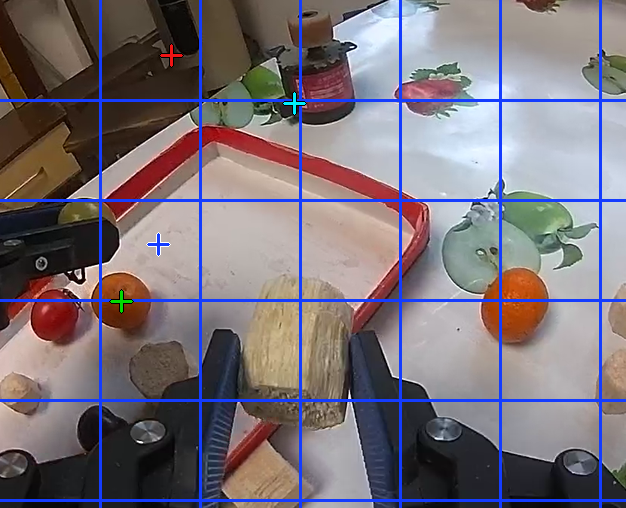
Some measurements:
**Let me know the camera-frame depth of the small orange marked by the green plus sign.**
Roughly 25.1 centimeters.

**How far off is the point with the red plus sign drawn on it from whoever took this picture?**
Roughly 188.2 centimeters.

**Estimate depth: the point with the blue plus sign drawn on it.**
Roughly 31.4 centimeters.

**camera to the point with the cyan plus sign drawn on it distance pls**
Roughly 37.2 centimeters.

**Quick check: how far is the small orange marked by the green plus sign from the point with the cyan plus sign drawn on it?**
Roughly 21.7 centimeters.

